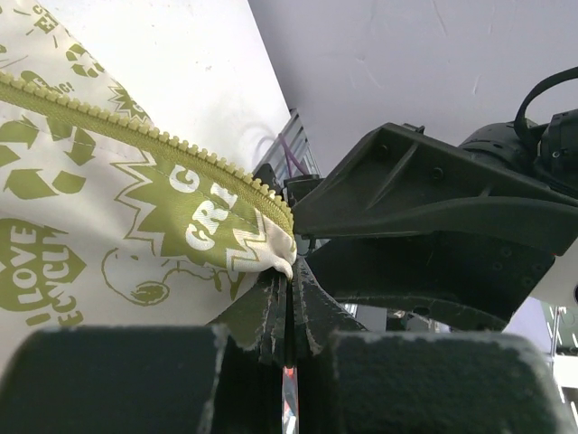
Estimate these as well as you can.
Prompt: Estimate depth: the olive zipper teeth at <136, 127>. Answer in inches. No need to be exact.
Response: Roughly 5 inches from the viewpoint.

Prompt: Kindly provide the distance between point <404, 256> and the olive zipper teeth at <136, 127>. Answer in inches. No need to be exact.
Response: Roughly 6 inches in a straight line.

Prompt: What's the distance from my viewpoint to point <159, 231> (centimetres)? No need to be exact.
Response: It's roughly 12 centimetres from the lens.

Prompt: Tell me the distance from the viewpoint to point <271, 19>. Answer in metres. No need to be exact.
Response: About 0.66 metres from the camera.

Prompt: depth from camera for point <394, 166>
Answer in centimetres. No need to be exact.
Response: It's roughly 17 centimetres from the lens.

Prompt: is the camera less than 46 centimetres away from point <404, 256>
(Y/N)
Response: Y

